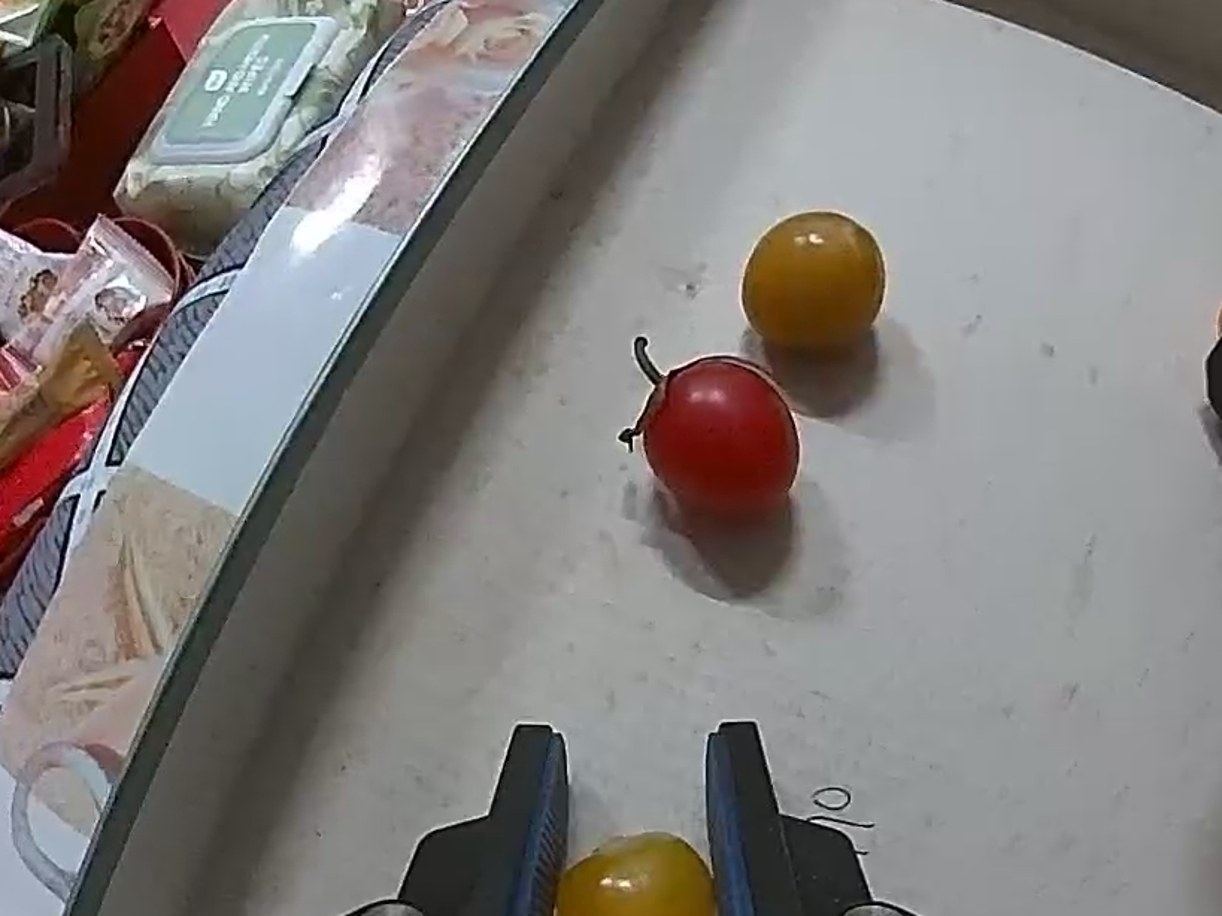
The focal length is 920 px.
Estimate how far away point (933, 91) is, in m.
0.18
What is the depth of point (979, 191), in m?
0.17
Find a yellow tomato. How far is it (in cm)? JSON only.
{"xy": [633, 906], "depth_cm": 10.8}
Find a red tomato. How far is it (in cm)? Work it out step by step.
Location: (716, 428)
Endpoints: (638, 419), (797, 454)
Size in pixels = √((797 − 638)² + (454 − 419)²) = 163 px
True size ≈ 2.4 cm
Distance from the camera = focal length × true size ÷ size in pixels = 920 × 2.4 ÷ 163 = 13.5 cm
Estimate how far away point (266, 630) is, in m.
0.12
